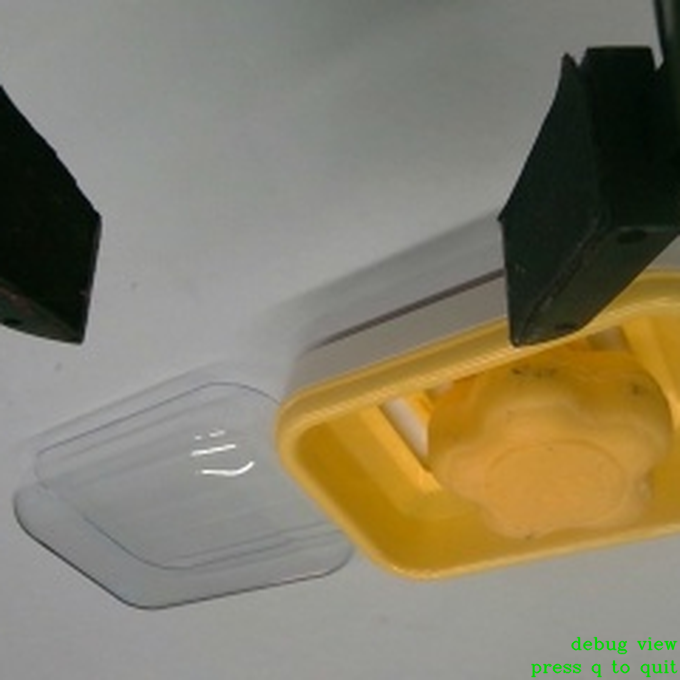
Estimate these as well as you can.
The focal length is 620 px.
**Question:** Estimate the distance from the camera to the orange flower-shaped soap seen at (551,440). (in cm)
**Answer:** The depth is 15.3 cm.

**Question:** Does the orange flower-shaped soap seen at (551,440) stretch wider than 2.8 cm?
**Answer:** Yes.

